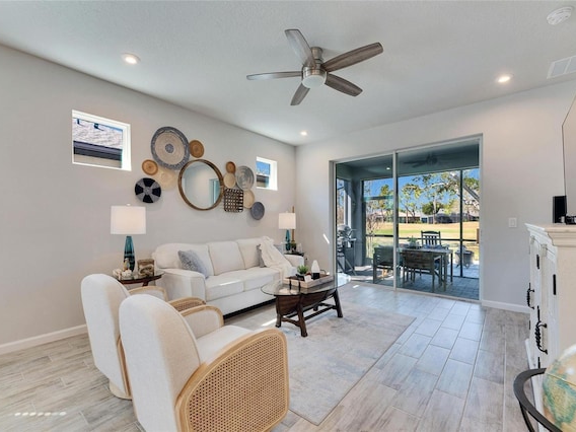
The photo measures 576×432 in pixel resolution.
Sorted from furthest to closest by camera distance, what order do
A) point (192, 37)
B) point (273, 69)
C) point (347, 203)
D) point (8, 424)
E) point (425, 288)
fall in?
point (347, 203) → point (425, 288) → point (273, 69) → point (192, 37) → point (8, 424)

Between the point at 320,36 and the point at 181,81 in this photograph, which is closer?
the point at 320,36

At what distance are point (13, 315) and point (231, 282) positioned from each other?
2.11 metres

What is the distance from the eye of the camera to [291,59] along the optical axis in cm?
271

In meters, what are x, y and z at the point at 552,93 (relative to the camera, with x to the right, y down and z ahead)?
(3.25, -1.51, 3.38)

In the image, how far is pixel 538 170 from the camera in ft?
11.4

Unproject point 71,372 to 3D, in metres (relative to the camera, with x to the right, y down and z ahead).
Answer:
(-1.78, 1.28, 2.10)

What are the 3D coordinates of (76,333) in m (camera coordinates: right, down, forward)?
(-2.33, 1.29, 2.83)

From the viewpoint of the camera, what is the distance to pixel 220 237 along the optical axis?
438 cm

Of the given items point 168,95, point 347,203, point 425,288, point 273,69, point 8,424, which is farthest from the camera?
point 347,203

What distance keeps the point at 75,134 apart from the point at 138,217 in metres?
1.22

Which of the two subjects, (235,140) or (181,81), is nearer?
(181,81)

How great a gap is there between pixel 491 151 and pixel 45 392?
17.8 feet

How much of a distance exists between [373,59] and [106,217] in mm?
3449

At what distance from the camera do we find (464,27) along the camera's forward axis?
2310mm

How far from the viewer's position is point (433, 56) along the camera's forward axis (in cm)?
270

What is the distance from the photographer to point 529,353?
7.65 ft

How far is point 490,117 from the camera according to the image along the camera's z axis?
12.4ft

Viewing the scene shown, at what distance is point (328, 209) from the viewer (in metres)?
5.40

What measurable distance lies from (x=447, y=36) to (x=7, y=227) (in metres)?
4.44

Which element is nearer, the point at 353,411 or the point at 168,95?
the point at 353,411

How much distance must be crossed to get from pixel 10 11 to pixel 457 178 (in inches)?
212

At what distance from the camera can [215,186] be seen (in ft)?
14.1
